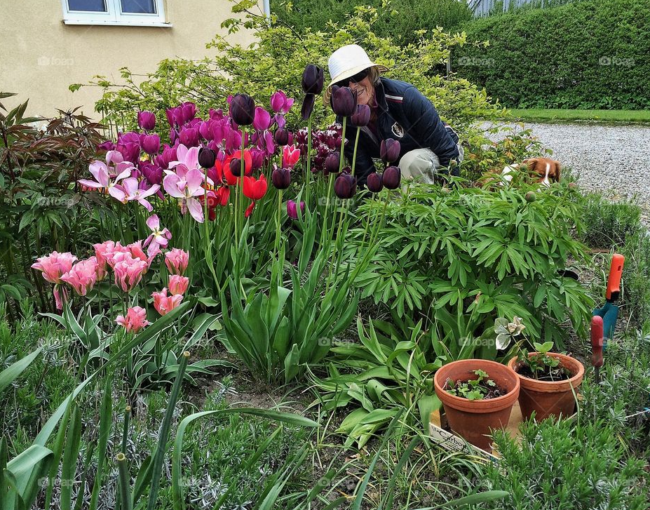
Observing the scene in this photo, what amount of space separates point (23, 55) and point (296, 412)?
668cm

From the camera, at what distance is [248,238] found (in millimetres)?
3024

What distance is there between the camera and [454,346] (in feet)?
7.87

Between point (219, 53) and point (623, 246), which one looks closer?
point (623, 246)

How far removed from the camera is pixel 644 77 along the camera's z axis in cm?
1370

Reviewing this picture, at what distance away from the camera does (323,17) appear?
21900mm

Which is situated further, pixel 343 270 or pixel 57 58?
pixel 57 58

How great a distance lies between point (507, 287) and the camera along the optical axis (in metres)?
2.34

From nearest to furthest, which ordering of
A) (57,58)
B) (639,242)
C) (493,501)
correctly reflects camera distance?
(493,501)
(639,242)
(57,58)

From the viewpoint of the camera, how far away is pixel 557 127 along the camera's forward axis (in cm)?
1204

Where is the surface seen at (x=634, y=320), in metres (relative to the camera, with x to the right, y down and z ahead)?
(1.56, 0.33, 2.77)

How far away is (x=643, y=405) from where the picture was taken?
1921mm

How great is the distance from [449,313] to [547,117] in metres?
12.3

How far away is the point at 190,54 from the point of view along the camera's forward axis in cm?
791

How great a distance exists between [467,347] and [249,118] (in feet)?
4.33

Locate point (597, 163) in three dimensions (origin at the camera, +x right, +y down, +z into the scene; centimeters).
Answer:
(374, -126, 752)

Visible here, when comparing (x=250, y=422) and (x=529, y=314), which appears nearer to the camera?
(x=250, y=422)

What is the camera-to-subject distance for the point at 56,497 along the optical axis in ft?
4.66

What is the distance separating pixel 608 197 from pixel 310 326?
4.31 m

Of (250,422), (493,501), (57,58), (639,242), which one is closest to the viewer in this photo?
(493,501)

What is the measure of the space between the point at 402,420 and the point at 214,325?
0.98m

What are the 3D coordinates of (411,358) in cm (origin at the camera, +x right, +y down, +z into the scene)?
(34, 40, 213)

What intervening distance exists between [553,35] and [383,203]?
49.4 ft
